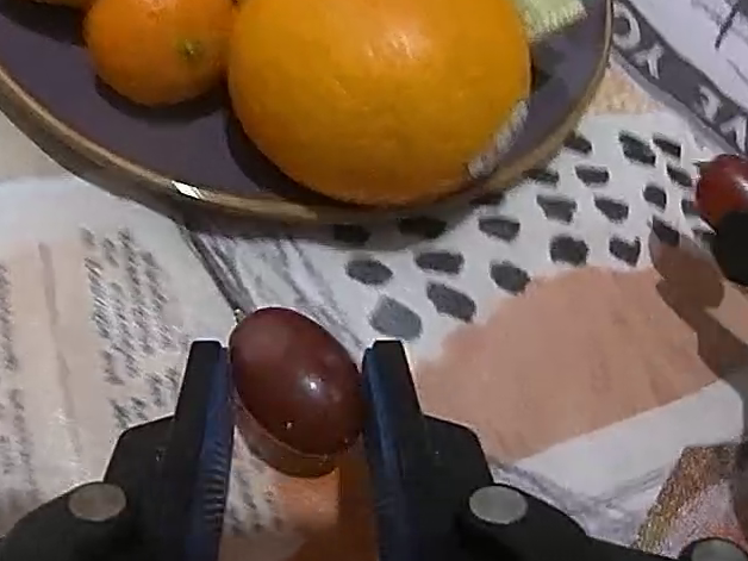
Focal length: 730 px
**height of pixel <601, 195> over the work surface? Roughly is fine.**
approximately 0 centimeters

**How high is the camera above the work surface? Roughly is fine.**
approximately 14 centimeters

